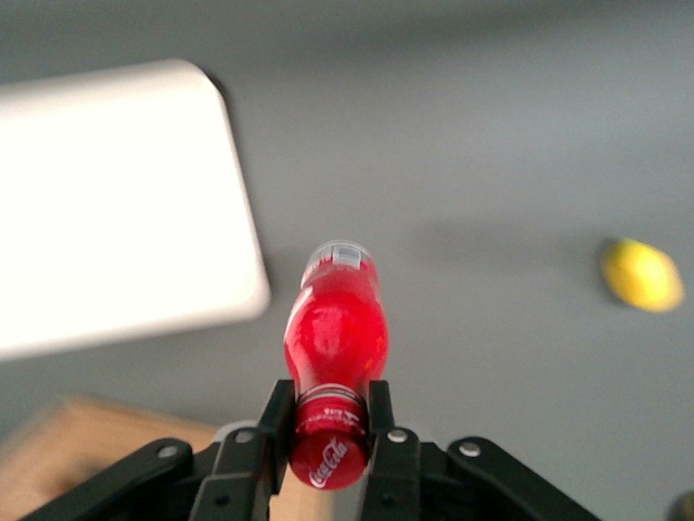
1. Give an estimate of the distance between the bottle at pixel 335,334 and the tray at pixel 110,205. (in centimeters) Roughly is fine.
38
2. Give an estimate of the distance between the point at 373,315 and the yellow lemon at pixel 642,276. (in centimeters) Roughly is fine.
41
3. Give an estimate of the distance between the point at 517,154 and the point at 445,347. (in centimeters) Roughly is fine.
24
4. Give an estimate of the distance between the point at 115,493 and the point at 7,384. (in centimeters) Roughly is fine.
57
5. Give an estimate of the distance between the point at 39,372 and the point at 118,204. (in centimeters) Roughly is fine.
24
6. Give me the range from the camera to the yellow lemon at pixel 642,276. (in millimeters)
456
